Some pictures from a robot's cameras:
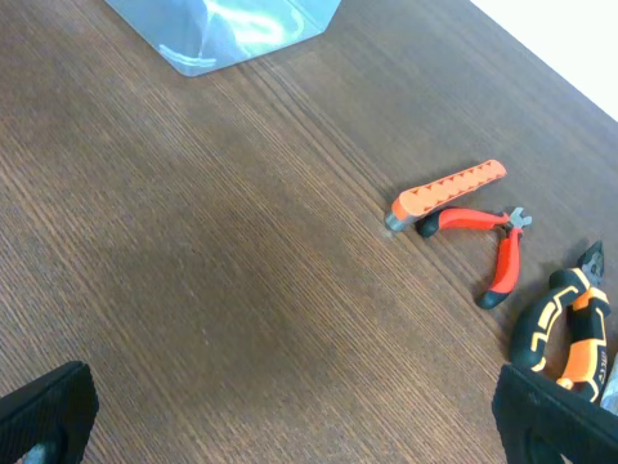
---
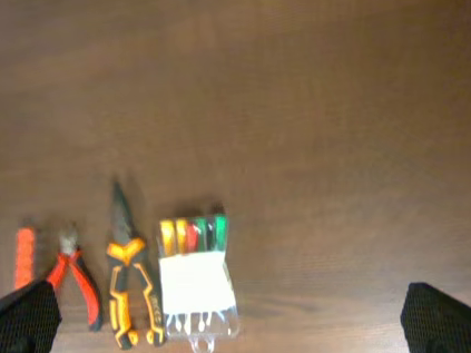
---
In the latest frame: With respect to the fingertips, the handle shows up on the left side of the frame.
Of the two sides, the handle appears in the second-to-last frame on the right.
